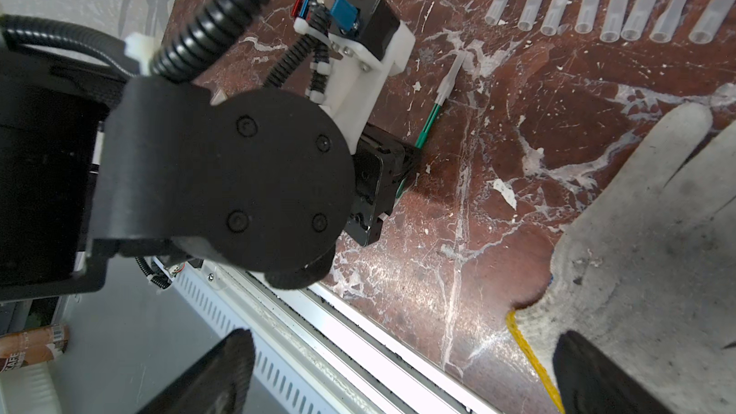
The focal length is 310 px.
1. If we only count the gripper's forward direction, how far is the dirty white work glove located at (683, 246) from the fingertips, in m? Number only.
0.094
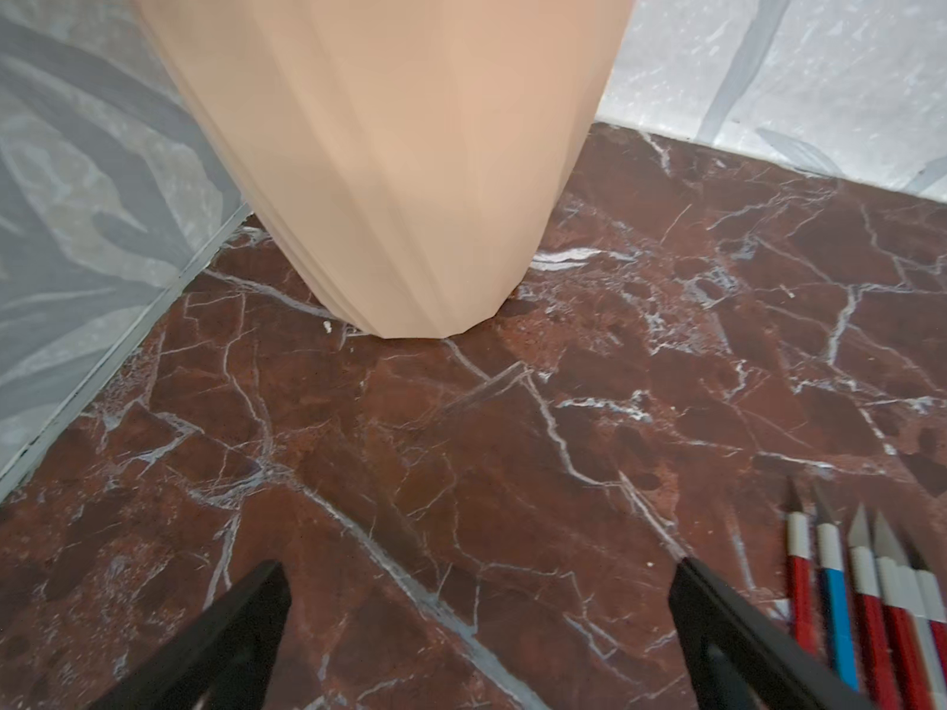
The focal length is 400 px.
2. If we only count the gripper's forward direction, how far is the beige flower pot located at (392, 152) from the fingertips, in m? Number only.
0.074
